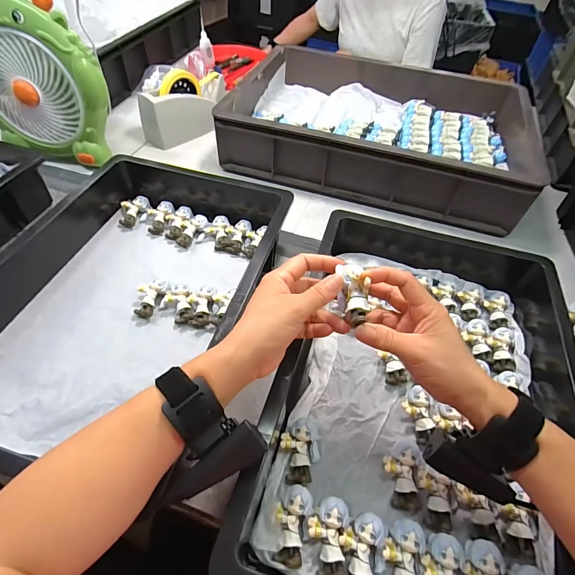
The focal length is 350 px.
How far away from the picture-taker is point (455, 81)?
73.1 centimetres

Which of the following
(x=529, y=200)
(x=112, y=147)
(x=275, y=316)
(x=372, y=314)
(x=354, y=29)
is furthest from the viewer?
(x=354, y=29)

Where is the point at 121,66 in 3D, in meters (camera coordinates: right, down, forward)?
(-0.367, -0.488, 0.766)

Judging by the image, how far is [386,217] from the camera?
64.4cm

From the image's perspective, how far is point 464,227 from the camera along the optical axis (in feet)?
1.98

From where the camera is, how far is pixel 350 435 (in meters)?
0.38

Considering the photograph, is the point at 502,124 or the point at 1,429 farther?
the point at 502,124

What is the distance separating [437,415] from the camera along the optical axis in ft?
1.27

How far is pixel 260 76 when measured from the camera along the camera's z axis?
705mm

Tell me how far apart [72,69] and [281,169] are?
1.171ft

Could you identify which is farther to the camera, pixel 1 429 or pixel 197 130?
pixel 197 130

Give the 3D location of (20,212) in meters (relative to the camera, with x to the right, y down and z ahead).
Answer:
(-0.396, -0.111, 0.514)

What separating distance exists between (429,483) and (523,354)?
208mm

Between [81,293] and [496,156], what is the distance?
732 mm

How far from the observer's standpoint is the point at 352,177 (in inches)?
24.34

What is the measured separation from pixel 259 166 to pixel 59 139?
376 millimetres

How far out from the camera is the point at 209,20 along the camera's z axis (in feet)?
4.34

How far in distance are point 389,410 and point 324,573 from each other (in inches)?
6.66

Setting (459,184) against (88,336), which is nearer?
(88,336)

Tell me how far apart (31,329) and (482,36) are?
181.4 centimetres

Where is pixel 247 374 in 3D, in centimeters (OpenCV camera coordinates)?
(-3.1, 6.7, 26.7)

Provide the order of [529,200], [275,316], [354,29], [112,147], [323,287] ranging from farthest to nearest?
[354,29], [112,147], [529,200], [323,287], [275,316]

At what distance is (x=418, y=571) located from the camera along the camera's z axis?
11.96 inches
